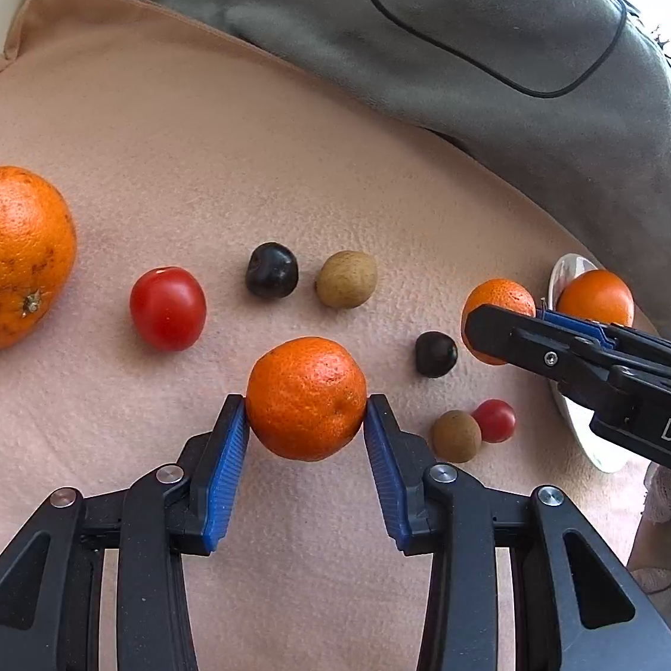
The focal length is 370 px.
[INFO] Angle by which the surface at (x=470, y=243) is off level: 0 deg
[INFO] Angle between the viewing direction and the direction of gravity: 29 deg
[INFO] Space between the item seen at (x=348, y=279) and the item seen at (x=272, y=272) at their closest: 1 centimetre
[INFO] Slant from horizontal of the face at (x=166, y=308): 23 deg
